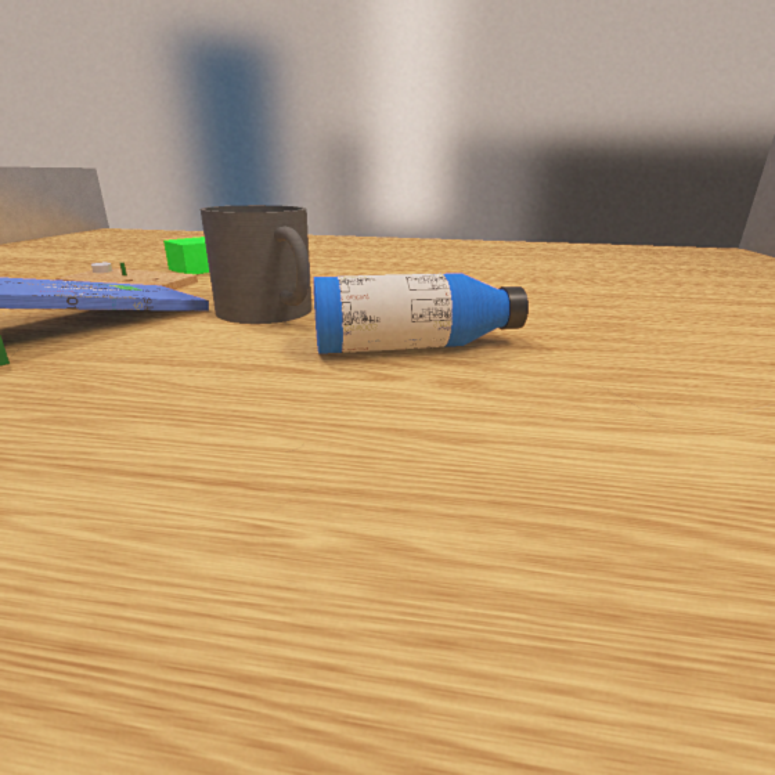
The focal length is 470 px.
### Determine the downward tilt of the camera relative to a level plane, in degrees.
approx. 25°

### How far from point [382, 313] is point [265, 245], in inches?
approx. 4.8 in

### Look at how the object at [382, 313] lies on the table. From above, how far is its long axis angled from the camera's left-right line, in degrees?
approx. 11°

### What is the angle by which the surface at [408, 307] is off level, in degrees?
approx. 68°

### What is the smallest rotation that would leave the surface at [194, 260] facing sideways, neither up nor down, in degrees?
approx. 0°

